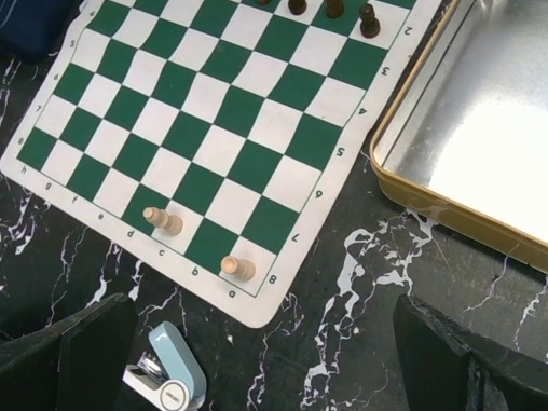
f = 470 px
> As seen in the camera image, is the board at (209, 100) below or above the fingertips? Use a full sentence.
The board at (209, 100) appears above the fingertips in the camera image.
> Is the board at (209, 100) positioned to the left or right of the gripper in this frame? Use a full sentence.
Measured against the claw, the board at (209, 100) lies left.
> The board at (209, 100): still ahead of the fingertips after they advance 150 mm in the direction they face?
yes
